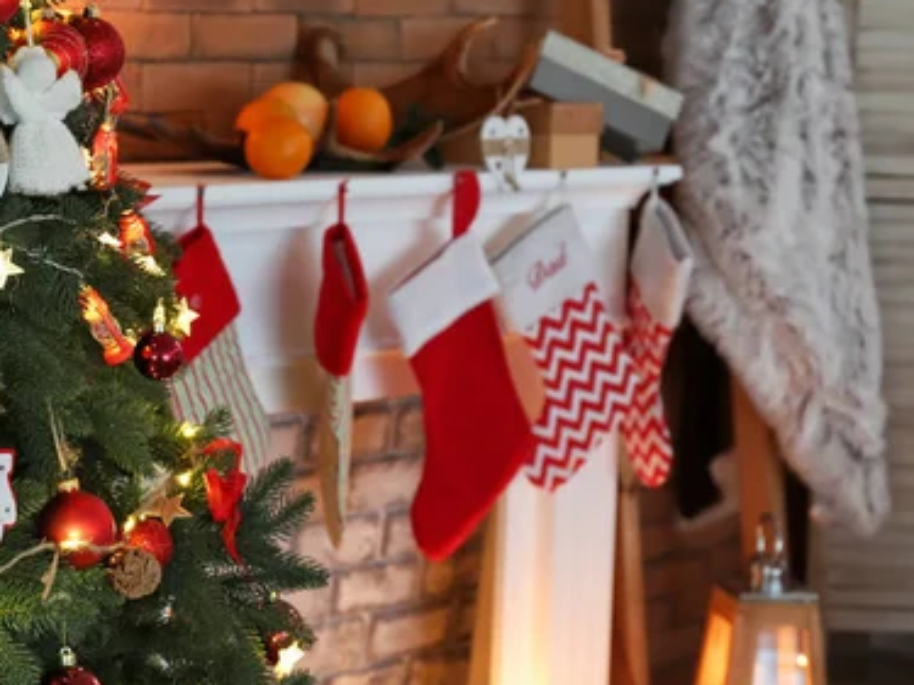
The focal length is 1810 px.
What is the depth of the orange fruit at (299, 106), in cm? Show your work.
Opposite edges: (270, 87), (324, 133)
True size ≈ 9.4 cm
Apparent size = √((324 - 270)² + (133 - 87)²) = 71 px
Distance from the camera = focal length · true size / apparent size = 1810 · 9.4 / 71 = 239.6 cm
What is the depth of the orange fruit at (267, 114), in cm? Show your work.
Opposite edges: (234, 124), (289, 104)
True size ≈ 7.7 cm
Apparent size = √((289 - 234)² + (124 - 104)²) = 59 px
Distance from the camera = focal length · true size / apparent size = 1810 · 7.7 / 59 = 236.2 cm
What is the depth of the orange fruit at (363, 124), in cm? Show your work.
Opposite edges: (363, 86), (363, 153)
True size ≈ 9.0 cm
Apparent size = 153 - 86 = 67 px
Distance from the camera = focal length · true size / apparent size = 1810 · 9.0 / 67 = 243.1 cm
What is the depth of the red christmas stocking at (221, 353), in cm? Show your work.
Opposite edges: (191, 228), (251, 475)
True size ≈ 31.0 cm
Apparent size = √((251 - 191)² + (475 - 228)²) = 254 px
Distance from the camera = focal length · true size / apparent size = 1810 · 31.0 / 254 = 220.9 cm
